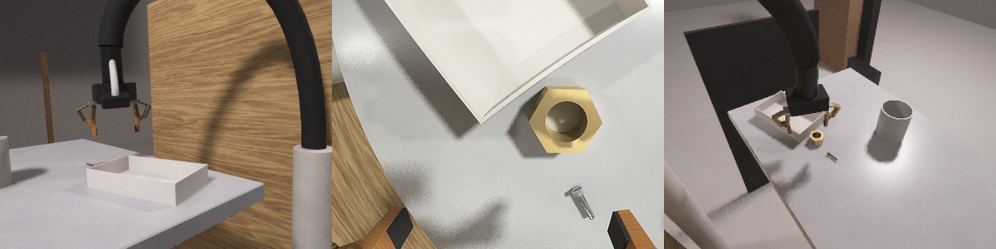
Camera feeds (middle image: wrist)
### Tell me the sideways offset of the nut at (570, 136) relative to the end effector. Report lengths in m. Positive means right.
+0.036

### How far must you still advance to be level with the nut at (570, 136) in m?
0.065

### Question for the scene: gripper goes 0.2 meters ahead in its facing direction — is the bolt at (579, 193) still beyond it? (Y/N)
N.

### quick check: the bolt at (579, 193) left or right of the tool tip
right

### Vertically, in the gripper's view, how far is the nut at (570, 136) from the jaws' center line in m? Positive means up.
+0.013

